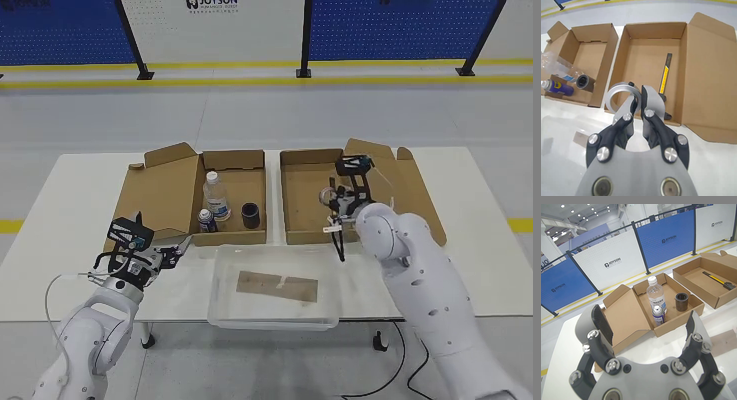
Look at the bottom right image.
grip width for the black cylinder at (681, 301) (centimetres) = 4.8
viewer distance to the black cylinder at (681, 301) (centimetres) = 35.2
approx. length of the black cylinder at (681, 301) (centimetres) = 8.3
